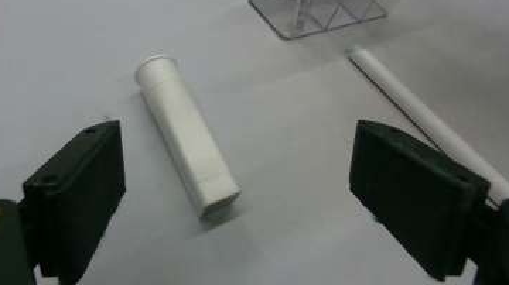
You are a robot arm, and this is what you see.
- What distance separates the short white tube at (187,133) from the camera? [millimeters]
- 153 millimeters
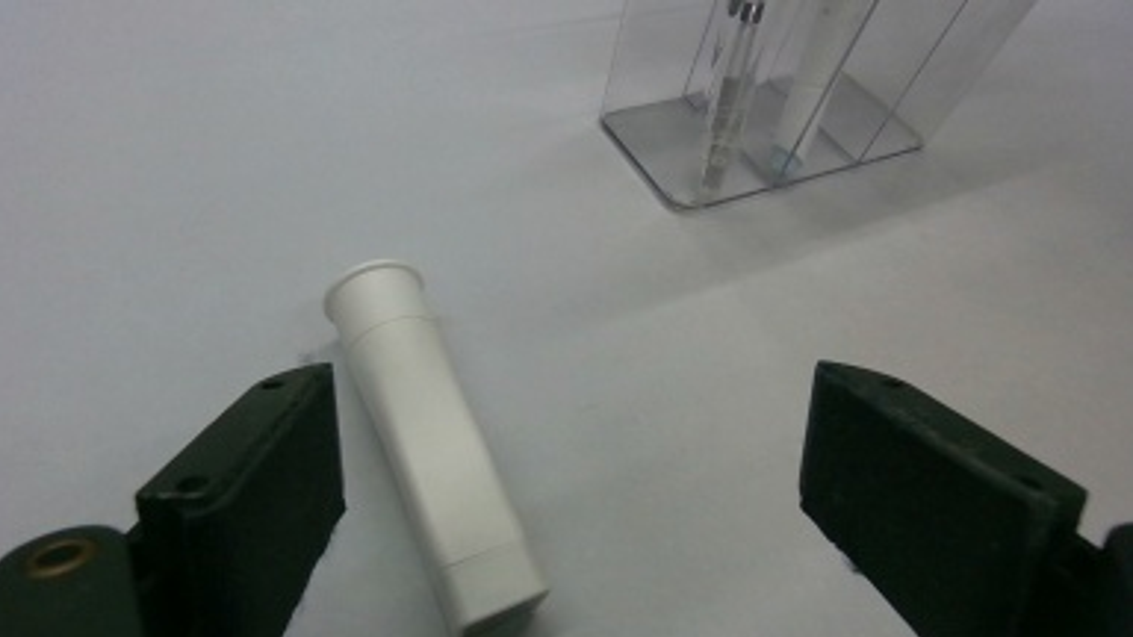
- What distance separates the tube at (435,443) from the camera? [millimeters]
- 139 millimeters
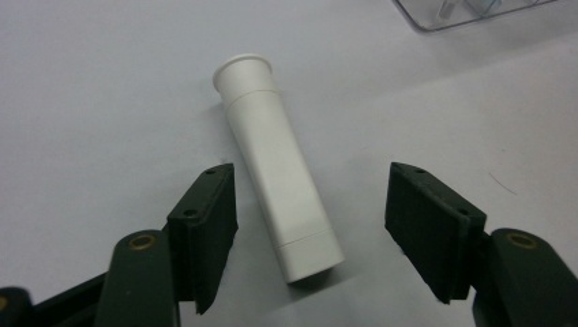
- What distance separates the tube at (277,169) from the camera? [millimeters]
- 107 millimeters
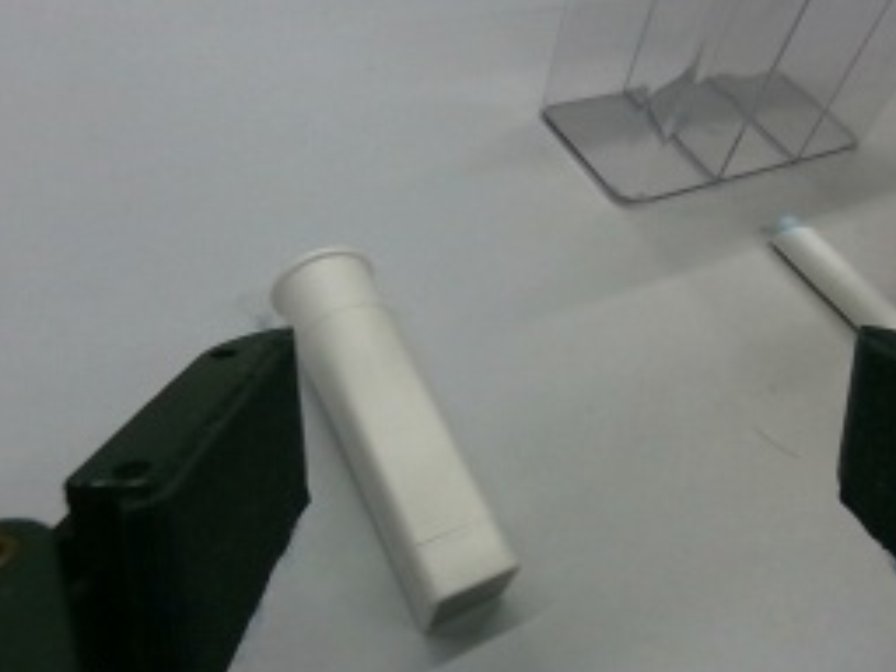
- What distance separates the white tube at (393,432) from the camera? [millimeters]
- 163 millimeters
